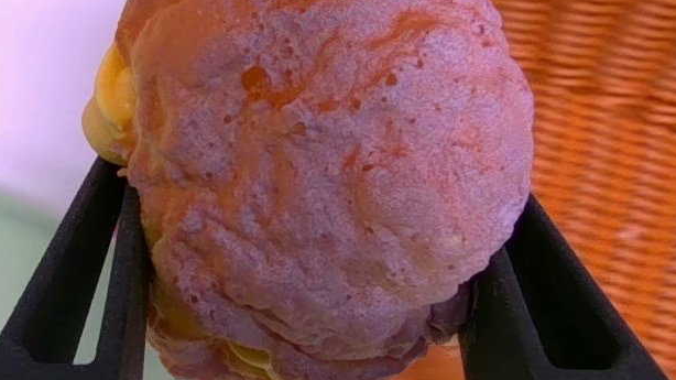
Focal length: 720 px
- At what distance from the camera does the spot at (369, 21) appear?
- 9.6 cm
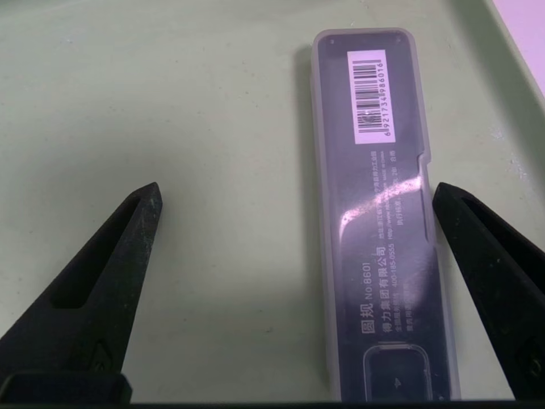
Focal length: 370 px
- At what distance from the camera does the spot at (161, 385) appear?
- 11.7 cm
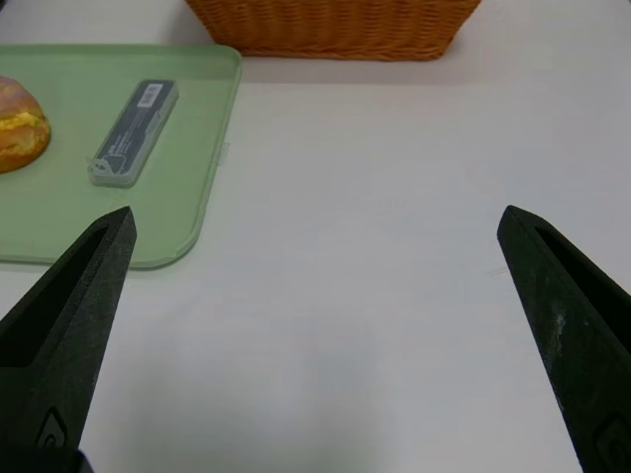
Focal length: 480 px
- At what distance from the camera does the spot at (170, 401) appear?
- 25.3 cm
